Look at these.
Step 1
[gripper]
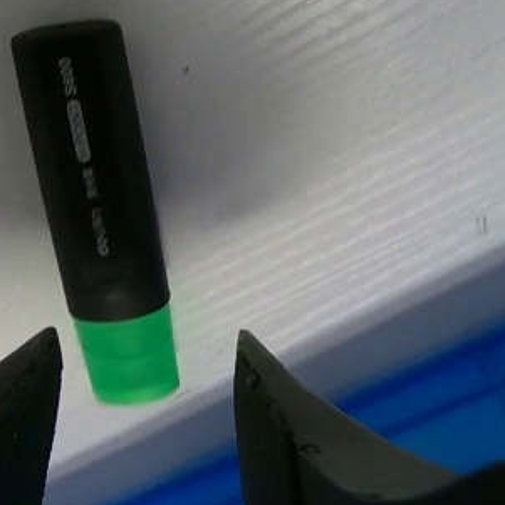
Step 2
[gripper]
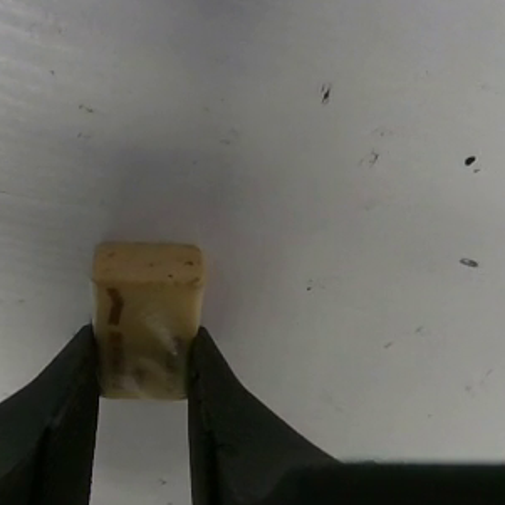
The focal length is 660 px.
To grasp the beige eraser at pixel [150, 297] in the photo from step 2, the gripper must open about 2 cm.
